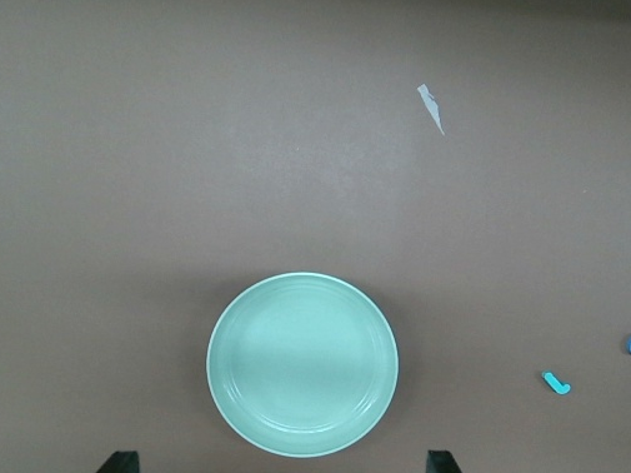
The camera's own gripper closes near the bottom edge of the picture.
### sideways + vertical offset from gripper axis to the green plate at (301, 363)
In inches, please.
0.2 inches to the left and 2.4 inches down

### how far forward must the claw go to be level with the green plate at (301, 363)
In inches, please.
~14.0 inches

